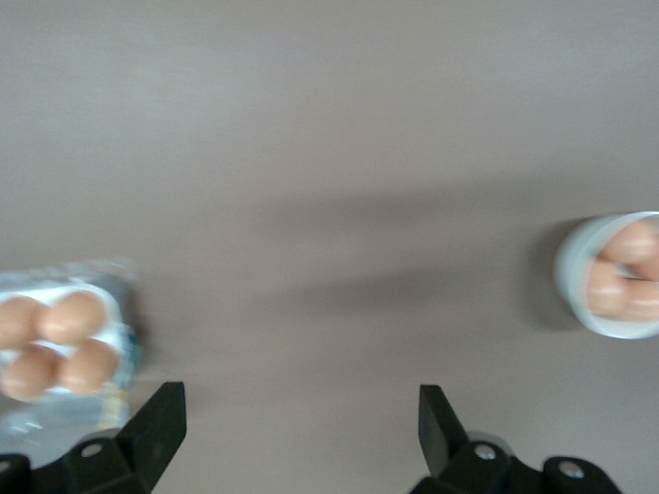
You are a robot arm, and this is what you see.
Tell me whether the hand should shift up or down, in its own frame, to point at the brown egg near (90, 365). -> Down.
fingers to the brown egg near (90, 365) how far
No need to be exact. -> About 24 centimeters.
